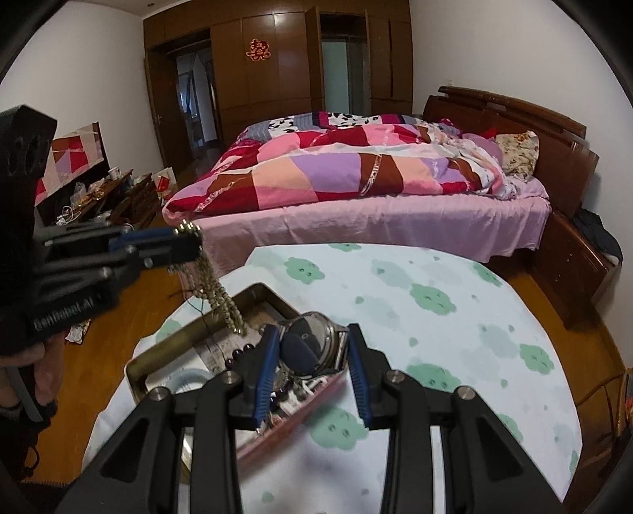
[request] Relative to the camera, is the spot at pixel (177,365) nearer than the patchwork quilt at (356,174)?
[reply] Yes
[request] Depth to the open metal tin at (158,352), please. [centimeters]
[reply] Approx. 21.9 centimeters
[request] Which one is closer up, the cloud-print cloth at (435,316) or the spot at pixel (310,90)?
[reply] The cloud-print cloth at (435,316)
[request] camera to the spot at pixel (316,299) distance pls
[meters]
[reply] Approx. 0.315 meters
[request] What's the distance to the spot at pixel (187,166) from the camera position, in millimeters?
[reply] Approx. 3300 millimeters
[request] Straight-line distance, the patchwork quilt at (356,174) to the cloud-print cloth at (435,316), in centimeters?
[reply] Approx. 68.2 centimeters
